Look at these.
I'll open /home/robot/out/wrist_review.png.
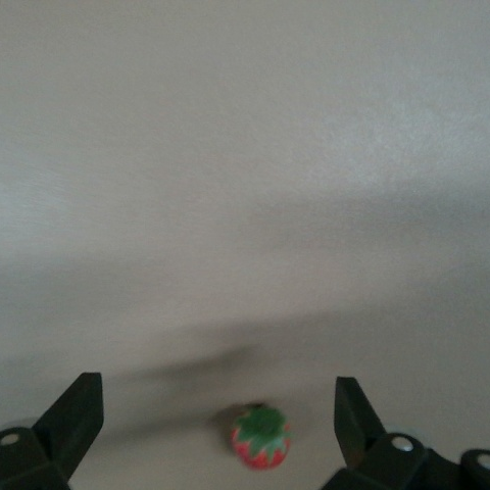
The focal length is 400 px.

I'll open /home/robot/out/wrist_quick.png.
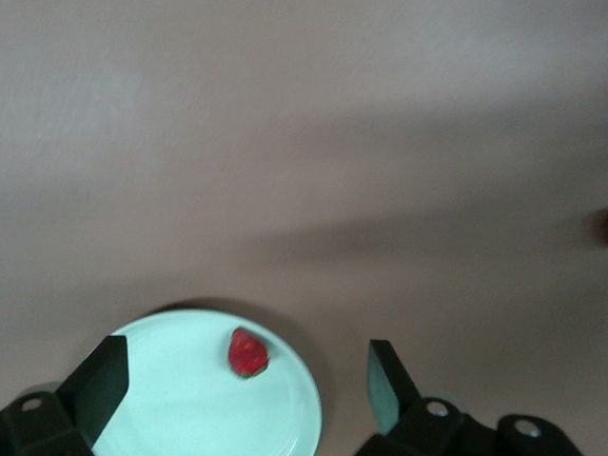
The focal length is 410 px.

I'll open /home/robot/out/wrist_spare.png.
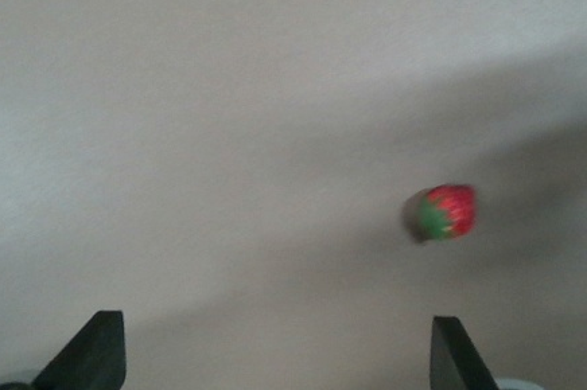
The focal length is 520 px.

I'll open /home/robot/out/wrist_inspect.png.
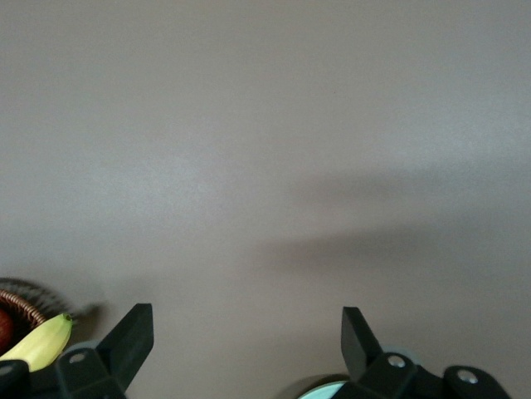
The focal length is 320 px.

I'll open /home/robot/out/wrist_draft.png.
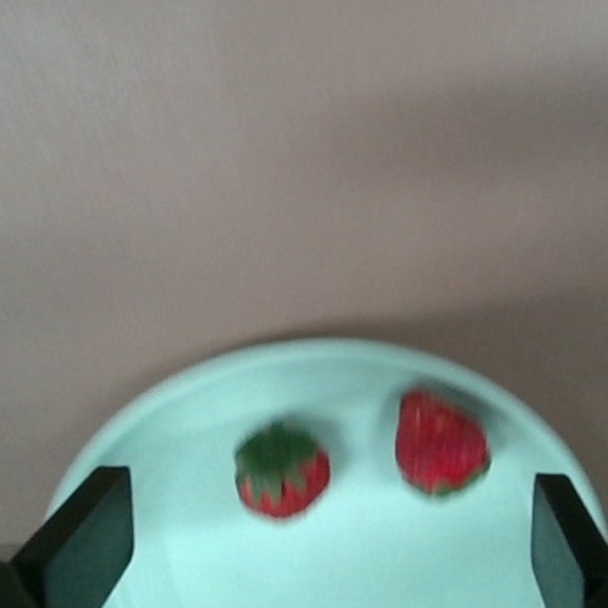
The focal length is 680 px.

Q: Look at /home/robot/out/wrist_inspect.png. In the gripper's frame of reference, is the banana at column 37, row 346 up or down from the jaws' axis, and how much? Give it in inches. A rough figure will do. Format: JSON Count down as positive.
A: {"down_in": 4}
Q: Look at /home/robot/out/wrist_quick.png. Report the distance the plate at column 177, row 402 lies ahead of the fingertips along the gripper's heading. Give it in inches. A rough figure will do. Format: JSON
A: {"answer_in": 6}
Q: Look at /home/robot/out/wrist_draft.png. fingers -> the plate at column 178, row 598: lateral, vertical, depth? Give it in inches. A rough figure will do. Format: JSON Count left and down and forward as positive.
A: {"left_in": 3, "down_in": 3, "forward_in": 3}
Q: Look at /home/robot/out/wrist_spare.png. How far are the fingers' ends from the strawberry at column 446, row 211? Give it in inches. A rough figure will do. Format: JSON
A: {"answer_in": 6}
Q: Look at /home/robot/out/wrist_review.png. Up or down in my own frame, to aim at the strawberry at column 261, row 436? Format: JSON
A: {"answer": "down"}
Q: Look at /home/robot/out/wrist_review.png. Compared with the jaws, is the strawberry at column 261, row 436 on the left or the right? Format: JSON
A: {"answer": "right"}
